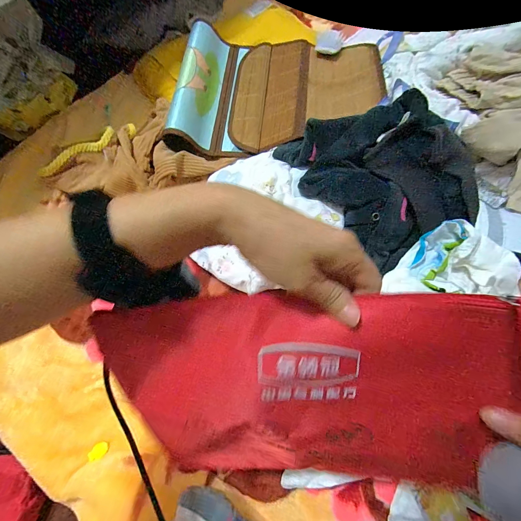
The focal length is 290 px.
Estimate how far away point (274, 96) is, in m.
0.562
